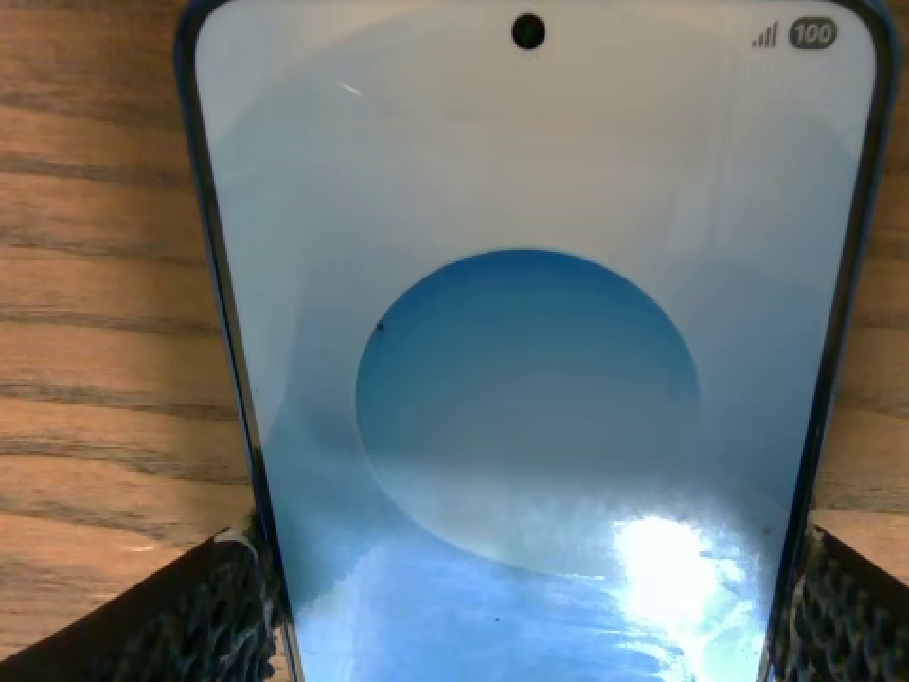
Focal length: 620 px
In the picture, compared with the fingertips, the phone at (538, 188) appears higher.
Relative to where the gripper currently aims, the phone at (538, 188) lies 0.001 m right and 0.057 m up.
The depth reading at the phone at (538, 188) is 0.070 m.
